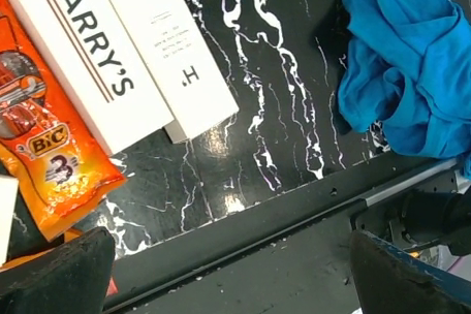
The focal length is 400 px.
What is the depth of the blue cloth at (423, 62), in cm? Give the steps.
Actual size ≈ 17.0 cm
Edges: (388, 141), (451, 2)
Size in pixels = √((451 - 388)² + (141 - 2)²) = 153 px
Distance from the camera = focal length · actual size / size in pixels = 400 · 17.0 / 153 = 44.4 cm
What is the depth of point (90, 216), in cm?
32.1
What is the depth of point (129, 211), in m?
0.337
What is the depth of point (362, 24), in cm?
42.5
